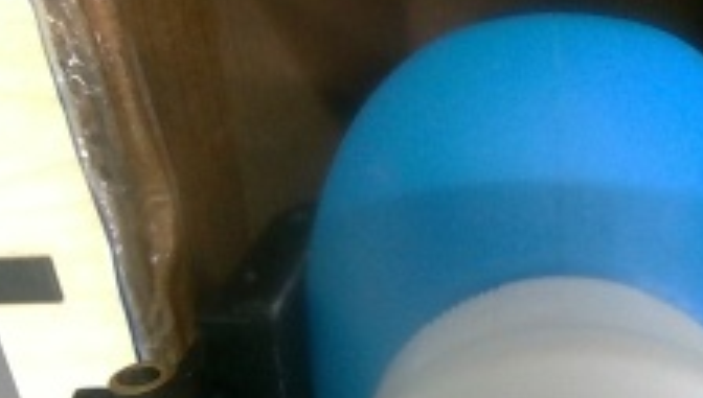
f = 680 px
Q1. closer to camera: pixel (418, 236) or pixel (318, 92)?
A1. The closer one is pixel (418, 236).

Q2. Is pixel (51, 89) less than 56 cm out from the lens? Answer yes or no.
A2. Yes

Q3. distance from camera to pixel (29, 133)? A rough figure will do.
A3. It's 30 cm away.

